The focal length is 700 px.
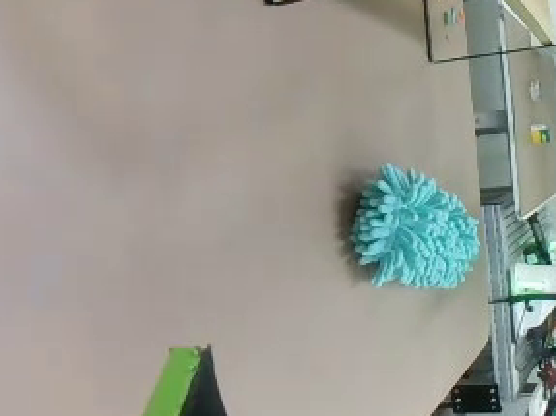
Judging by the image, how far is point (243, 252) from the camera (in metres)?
0.470

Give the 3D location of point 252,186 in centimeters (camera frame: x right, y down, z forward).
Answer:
(-1.8, -1.5, 48.7)

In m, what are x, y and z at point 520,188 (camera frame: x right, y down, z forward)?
(0.922, -0.071, 2.578)

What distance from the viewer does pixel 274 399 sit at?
485 mm

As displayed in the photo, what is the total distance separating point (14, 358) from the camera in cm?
30.1

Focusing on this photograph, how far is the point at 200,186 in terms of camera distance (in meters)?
0.434

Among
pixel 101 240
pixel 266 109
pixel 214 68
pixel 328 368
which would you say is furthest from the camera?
pixel 328 368

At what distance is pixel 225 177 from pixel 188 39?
0.091m

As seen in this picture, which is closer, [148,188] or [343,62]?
[148,188]

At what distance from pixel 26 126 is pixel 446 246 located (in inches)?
19.91

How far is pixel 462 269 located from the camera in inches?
30.20

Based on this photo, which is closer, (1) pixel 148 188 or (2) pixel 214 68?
(1) pixel 148 188

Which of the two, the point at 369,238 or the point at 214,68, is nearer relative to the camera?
the point at 214,68

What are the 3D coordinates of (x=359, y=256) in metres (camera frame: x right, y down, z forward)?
(0.068, 0.041, 0.592)

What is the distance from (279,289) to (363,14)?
310 millimetres

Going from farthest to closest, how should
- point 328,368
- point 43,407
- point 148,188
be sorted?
point 328,368 → point 148,188 → point 43,407

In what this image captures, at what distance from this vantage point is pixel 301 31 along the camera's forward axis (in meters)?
0.560

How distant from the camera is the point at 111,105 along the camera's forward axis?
1.209 feet

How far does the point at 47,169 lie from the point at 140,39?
0.103 meters

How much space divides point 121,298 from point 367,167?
0.349m

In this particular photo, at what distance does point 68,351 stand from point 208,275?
0.401 ft

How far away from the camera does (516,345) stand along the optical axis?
2.541 metres

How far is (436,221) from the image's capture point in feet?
2.277
